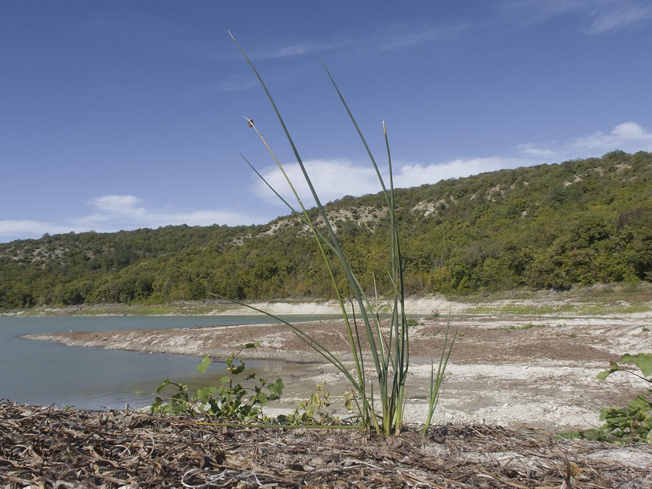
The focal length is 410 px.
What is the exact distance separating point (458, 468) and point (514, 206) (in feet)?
230

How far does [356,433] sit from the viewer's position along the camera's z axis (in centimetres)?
228

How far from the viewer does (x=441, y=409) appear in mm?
6972

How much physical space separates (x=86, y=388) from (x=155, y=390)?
2.63 m

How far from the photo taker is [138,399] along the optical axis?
9609 mm

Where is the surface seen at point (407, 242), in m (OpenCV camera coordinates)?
(12.43, -0.22, 64.14)

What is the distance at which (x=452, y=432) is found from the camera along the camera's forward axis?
2.49 meters

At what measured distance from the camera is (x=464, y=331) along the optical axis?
17315mm

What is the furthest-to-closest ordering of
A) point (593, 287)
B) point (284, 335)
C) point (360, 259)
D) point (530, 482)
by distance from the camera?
point (360, 259)
point (593, 287)
point (284, 335)
point (530, 482)

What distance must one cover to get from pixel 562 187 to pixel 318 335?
57958 mm

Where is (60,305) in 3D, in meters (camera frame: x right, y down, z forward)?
(-47.08, 10.91, 70.11)

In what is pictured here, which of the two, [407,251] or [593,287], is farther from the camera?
[407,251]

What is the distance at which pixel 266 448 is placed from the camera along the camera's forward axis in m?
1.87

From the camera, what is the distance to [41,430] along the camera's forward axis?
198 cm

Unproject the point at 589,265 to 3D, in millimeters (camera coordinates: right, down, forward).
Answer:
(23999, 1950, 39119)

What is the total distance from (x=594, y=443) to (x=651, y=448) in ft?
0.83

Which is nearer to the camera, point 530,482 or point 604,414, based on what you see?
point 530,482

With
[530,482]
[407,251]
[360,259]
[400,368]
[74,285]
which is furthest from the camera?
[74,285]

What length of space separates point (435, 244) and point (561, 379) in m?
52.7

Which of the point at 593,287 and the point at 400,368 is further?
the point at 593,287

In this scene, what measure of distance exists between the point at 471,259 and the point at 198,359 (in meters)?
39.1

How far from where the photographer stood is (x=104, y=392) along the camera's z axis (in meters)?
10.7

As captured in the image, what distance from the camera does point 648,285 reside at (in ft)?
108
